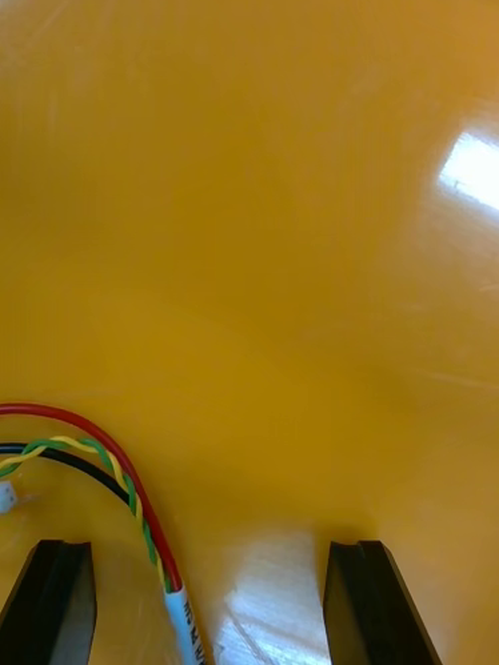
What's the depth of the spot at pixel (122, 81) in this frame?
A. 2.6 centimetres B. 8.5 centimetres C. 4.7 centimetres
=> B
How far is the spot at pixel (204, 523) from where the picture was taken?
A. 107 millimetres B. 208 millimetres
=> A
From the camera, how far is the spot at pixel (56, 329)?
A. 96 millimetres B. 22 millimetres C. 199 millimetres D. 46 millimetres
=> A
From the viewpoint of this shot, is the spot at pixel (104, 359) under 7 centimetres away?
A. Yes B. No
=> B
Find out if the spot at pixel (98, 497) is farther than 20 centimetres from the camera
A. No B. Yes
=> A
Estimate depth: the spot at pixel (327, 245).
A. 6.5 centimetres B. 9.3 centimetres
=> B
